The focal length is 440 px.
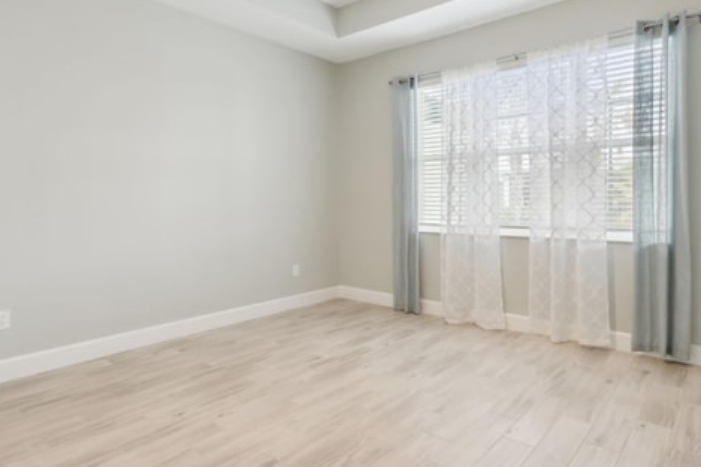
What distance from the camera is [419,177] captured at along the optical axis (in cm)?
447

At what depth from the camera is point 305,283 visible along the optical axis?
489 cm

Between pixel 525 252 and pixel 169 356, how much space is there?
2938mm

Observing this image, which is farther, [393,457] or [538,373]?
[538,373]

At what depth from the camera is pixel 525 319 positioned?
371 cm

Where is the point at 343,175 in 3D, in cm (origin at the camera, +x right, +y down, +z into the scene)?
(-8, -69, 516)

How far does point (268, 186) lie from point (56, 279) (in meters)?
1.95

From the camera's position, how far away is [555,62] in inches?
133

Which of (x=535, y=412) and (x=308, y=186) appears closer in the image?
(x=535, y=412)

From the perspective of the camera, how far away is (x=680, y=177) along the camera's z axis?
9.14 ft

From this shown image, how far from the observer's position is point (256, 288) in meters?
4.42

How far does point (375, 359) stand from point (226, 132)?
243 centimetres

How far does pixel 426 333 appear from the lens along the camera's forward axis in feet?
12.6

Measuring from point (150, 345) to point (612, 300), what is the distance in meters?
3.59

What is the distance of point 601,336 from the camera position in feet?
10.7

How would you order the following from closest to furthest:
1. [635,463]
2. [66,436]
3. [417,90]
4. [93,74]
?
[635,463] < [66,436] < [93,74] < [417,90]

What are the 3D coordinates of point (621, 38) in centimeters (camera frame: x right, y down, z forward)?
(202, -146, 307)

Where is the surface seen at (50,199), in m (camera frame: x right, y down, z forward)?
(-2.03, -0.24, 3.09)

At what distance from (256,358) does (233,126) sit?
2.13 meters

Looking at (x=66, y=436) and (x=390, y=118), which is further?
(x=390, y=118)

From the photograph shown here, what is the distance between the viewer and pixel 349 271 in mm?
5164

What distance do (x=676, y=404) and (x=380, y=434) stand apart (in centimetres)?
164

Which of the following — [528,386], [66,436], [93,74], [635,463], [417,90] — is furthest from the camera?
[417,90]
